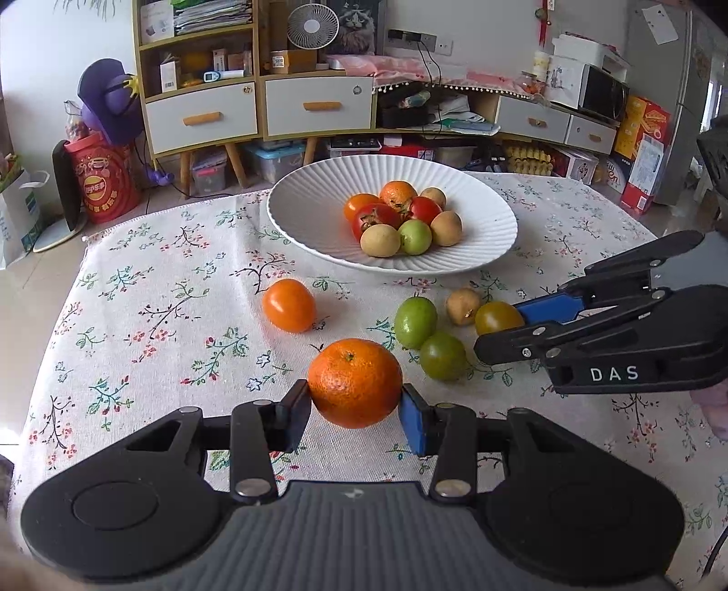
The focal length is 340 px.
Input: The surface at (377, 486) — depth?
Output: around 6.1cm
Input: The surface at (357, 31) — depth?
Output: around 96.7cm
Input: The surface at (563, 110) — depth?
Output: around 113.5cm
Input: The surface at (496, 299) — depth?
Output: around 23.7cm
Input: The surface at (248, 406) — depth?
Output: around 10.0cm
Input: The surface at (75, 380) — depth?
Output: around 17.3cm
